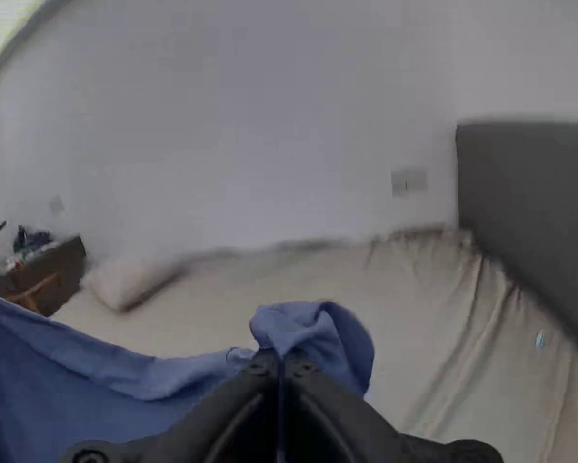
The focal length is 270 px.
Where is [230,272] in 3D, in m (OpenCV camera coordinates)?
(-0.271, 0.187, 1.219)

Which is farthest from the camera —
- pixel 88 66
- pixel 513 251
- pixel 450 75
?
pixel 88 66

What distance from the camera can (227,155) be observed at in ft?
4.062

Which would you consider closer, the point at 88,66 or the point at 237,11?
the point at 237,11

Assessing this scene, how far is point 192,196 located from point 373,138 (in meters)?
0.924

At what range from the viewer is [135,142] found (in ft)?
4.134

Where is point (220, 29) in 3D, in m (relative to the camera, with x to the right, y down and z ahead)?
(-0.314, -0.964, 1.032)

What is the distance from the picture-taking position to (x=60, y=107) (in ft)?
4.010

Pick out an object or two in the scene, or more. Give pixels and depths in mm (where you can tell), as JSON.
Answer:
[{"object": "shirt", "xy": [99, 389]}, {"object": "pillow", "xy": [133, 280], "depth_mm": 1004}]

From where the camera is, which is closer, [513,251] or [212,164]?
[513,251]

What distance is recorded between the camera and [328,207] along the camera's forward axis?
126.7 cm

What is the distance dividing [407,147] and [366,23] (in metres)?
0.608

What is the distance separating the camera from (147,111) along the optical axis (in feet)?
3.930

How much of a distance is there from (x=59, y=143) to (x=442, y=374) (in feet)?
7.262

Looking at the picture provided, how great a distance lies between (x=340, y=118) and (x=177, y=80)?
81.1 cm

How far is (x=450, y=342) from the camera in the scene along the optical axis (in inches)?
22.04

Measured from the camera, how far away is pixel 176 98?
1166 millimetres

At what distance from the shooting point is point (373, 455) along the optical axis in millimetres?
47
